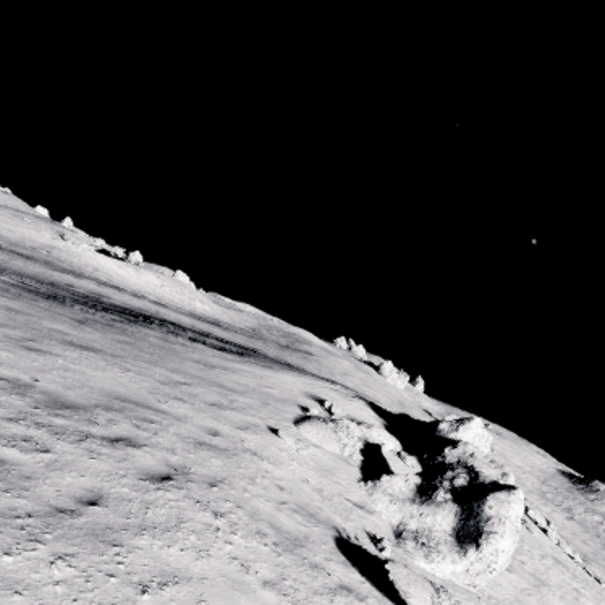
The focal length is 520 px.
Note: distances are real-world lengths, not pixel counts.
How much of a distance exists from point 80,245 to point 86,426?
39.4 m

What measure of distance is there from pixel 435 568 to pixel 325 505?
9.50ft

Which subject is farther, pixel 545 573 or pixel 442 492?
pixel 545 573

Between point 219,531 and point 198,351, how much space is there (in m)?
11.5

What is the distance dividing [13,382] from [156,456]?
252 cm

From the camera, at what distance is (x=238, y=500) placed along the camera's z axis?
26.2ft

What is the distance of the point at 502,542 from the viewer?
10870mm

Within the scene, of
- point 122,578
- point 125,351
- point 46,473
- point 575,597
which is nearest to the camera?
point 122,578

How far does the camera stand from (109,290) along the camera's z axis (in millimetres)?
32654

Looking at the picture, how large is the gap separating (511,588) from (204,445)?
949 centimetres

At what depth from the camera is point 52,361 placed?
10423mm

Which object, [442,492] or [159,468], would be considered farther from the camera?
[442,492]

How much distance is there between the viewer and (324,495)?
10.5m

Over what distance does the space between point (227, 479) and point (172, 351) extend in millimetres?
8355

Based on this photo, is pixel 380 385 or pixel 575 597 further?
pixel 380 385

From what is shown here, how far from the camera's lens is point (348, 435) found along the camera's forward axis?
48.3 ft

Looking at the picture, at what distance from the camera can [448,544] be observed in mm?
11074

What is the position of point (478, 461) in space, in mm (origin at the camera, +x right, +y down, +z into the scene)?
(5698, 5198, 15748)

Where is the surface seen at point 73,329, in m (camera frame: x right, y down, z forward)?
(-5.62, 0.77, 13.98)

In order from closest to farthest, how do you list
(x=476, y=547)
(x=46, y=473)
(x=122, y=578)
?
(x=122, y=578)
(x=46, y=473)
(x=476, y=547)

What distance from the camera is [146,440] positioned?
8.61 metres

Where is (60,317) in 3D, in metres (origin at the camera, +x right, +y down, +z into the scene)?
(-6.21, 0.51, 14.69)

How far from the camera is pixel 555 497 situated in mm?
62468
